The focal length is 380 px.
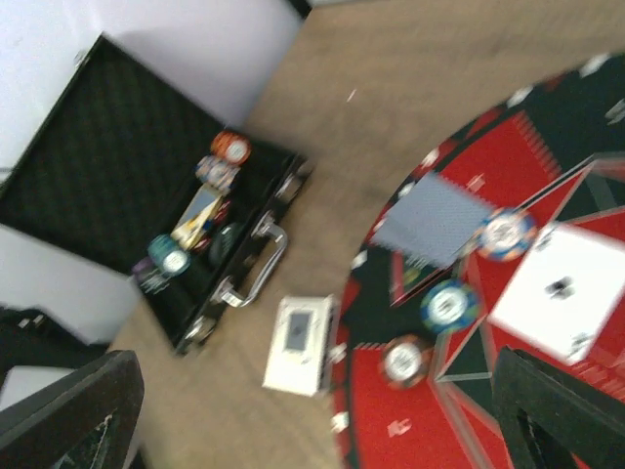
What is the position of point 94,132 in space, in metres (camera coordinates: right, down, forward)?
(-0.312, -0.147, 0.545)

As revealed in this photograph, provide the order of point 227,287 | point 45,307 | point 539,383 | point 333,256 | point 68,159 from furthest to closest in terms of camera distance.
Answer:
point 45,307 > point 68,159 > point 227,287 > point 333,256 > point 539,383

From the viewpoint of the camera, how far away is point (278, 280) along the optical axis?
1.490ft

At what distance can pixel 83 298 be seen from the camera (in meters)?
0.648

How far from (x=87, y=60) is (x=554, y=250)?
589 millimetres

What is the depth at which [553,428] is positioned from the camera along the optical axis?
72 millimetres

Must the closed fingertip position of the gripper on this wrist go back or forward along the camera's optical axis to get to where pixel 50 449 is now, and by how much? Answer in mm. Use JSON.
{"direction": "back", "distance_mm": 31}

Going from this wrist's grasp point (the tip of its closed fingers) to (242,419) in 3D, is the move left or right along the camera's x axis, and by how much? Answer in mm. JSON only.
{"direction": "left", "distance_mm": 75}

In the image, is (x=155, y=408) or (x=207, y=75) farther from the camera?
(x=207, y=75)

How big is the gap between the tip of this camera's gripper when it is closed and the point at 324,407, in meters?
0.287

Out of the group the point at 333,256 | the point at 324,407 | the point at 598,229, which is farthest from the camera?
the point at 333,256

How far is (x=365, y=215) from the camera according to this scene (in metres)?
0.411

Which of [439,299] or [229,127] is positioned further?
[229,127]

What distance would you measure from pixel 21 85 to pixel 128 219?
222mm

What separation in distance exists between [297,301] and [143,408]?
30.4cm

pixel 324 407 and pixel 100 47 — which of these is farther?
pixel 100 47

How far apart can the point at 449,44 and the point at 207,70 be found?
40.6cm

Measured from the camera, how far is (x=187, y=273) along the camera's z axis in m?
0.561

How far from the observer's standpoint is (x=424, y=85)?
1.414 feet

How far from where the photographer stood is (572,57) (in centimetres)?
33.4

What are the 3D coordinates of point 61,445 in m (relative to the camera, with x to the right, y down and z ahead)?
(-0.044, 0.037, 0.066)

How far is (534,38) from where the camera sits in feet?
1.199

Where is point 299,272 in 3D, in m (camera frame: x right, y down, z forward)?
(-0.013, 0.043, 0.439)

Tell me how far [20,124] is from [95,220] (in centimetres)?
15.8

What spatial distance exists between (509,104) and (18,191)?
0.617 metres

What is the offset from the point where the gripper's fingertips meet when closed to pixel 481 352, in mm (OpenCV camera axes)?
(128, 55, 192)

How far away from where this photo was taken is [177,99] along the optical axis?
0.584 metres
